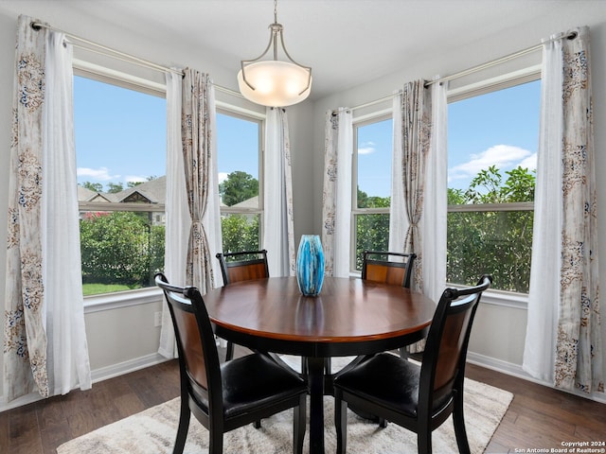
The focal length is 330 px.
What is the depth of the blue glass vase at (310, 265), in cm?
189.5
